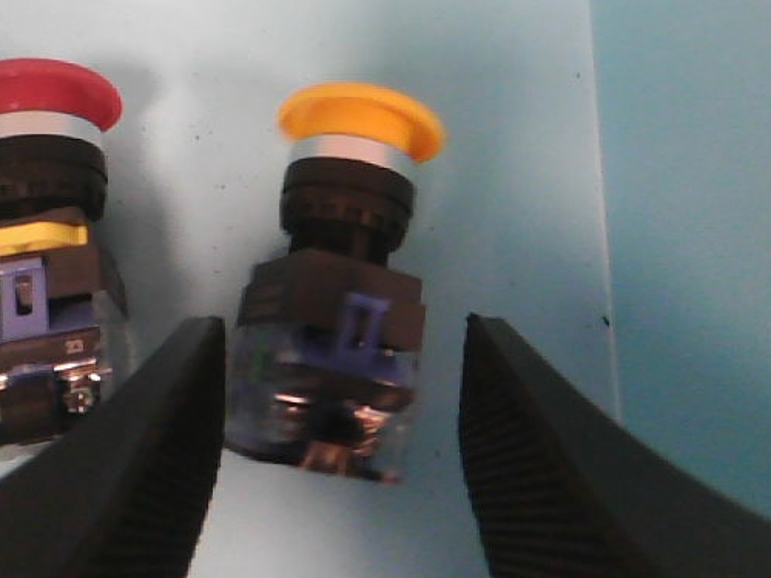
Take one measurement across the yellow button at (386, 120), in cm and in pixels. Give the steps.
Real size ≈ 3.8 cm
Edges: (284, 102), (444, 131)
Apparent size = √((444 − 284)² + (131 − 102)²) = 163 px
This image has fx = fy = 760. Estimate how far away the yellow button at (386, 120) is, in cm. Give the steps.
Distance from the camera = focal length × real size / apparent size = 760 × 3.8 / 163 = 17.7 cm
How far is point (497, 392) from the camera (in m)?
0.09
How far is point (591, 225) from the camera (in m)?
0.21
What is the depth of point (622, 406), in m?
0.19
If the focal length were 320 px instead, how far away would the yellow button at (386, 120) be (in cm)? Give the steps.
Distance from the camera = focal length × real size / apparent size = 320 × 3.8 / 163 = 7.5 cm
